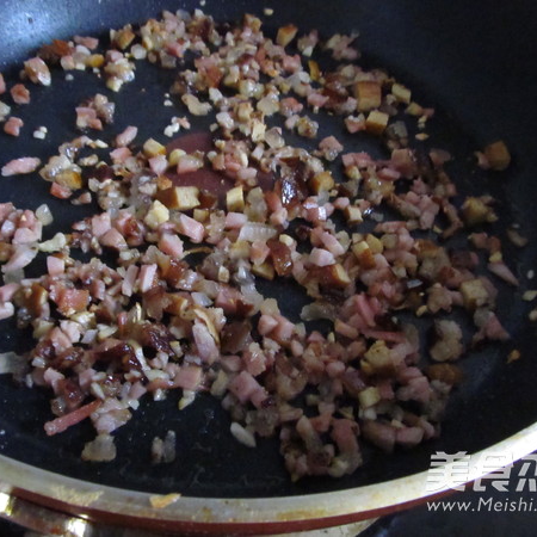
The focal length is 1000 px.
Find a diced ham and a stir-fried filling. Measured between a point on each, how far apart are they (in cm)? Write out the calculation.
Diced ham: pixel (71, 418), depth: about 29.8 cm
Stir-fried filling: pixel (234, 240), depth: about 34.0 cm
Offset across the image: about 7.3 cm
Depth offset = 34.0 - 29.8 = 4.2 cm
Distance = sqrt(offset across the image^2 + depth offset^2) = sqrt(7.3^2 + 4.2^2) = 8.4 cm
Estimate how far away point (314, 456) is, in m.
0.29
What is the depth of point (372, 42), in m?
0.41
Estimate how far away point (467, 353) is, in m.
0.33
